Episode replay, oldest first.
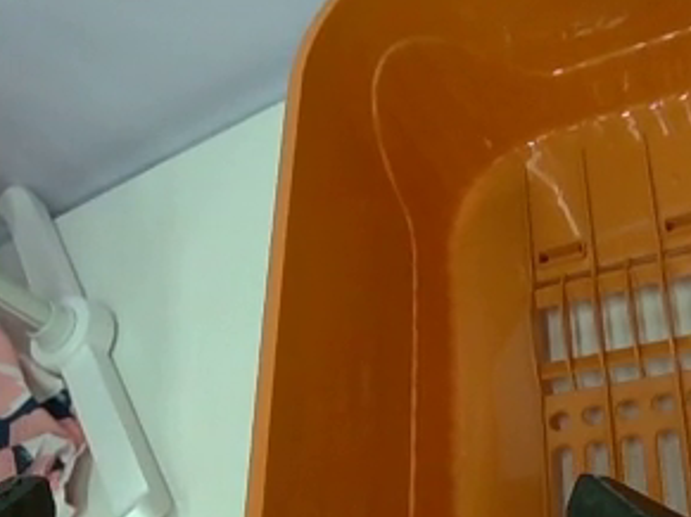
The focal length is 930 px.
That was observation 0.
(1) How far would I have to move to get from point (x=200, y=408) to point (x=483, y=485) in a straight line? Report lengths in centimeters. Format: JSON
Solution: {"answer_cm": 21.0}
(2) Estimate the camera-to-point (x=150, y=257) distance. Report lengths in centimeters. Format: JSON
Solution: {"answer_cm": 68.3}
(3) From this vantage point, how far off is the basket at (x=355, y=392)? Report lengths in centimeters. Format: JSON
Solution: {"answer_cm": 38.4}
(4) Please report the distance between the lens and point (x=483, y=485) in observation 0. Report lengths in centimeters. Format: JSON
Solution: {"answer_cm": 44.0}
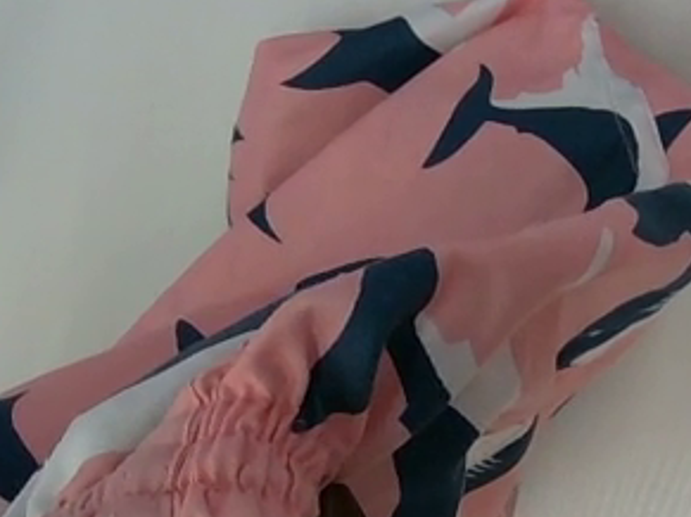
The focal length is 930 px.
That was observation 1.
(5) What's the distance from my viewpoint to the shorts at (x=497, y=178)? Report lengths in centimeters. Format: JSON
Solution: {"answer_cm": 31.6}
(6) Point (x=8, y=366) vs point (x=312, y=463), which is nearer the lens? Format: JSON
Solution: {"answer": "point (x=312, y=463)"}
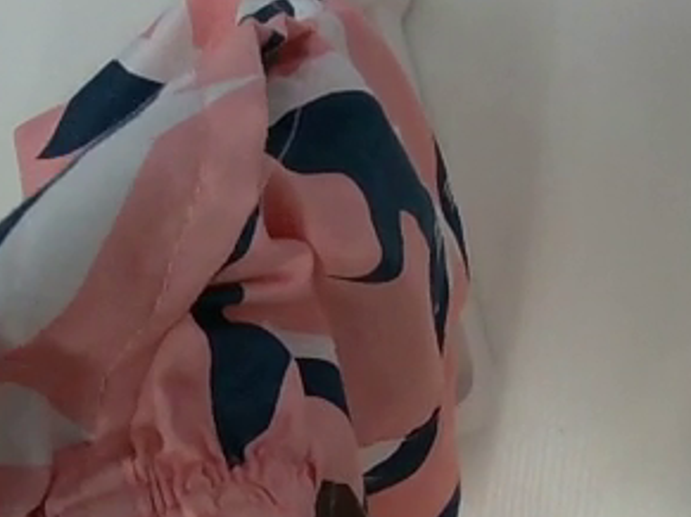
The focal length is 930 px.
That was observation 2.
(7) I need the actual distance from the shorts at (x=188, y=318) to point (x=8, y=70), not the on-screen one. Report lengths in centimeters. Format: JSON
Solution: {"answer_cm": 37.6}
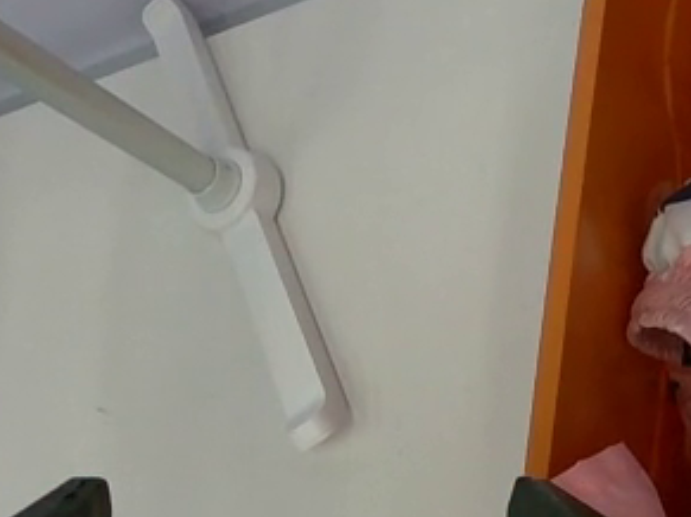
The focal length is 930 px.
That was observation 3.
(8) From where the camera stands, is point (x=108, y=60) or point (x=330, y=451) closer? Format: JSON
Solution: {"answer": "point (x=330, y=451)"}
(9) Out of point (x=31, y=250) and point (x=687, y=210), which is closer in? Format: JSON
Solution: {"answer": "point (x=687, y=210)"}
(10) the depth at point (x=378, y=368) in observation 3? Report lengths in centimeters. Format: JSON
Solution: {"answer_cm": 52.3}
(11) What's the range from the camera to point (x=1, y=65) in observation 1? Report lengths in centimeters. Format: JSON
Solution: {"answer_cm": 57.4}
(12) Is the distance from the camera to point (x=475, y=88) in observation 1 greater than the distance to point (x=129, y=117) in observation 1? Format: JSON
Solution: {"answer": false}
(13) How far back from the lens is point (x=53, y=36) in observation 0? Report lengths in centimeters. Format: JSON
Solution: {"answer_cm": 66.9}
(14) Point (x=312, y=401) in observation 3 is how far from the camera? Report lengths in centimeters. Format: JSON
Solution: {"answer_cm": 51.2}
